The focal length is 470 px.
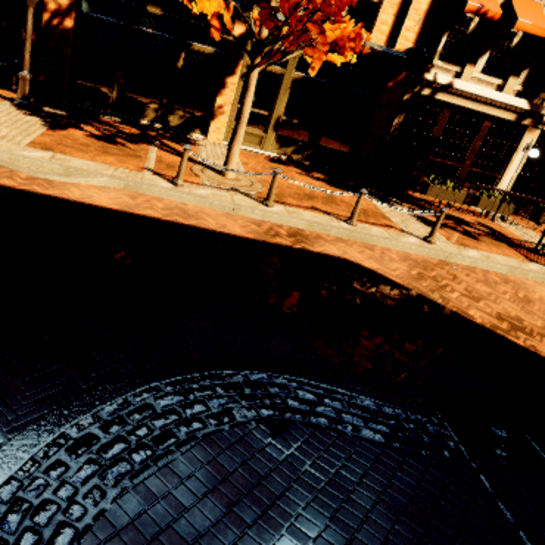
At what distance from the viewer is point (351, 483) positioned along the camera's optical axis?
4.12 metres

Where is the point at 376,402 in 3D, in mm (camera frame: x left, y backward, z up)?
(-1068, -5152, -1368)

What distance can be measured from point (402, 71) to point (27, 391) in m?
14.5

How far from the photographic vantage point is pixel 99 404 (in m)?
3.96

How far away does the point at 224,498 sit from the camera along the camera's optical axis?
11.9ft

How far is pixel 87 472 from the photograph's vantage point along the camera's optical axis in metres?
3.38

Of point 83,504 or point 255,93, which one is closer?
point 83,504

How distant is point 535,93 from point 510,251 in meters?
6.98

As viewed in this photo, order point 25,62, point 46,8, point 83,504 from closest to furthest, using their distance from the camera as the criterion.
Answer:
point 83,504 → point 25,62 → point 46,8

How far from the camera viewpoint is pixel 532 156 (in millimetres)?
17090

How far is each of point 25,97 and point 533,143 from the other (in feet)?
54.5

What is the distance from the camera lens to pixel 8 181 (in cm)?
762

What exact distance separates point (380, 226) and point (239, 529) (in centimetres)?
919

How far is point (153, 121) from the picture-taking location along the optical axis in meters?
14.4

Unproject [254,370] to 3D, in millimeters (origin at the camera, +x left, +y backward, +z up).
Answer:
(221, -5101, -1046)

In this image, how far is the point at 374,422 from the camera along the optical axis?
16.0 feet

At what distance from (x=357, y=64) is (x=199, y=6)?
8.05 metres

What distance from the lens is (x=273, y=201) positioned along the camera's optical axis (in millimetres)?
10879

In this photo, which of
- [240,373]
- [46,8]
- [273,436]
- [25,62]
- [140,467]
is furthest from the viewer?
[46,8]

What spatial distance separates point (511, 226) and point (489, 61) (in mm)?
5421

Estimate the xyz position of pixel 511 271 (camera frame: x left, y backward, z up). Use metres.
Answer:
(-5.47, -11.55, 0.04)

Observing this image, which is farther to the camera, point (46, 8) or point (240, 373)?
point (46, 8)

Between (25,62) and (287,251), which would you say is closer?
(287,251)
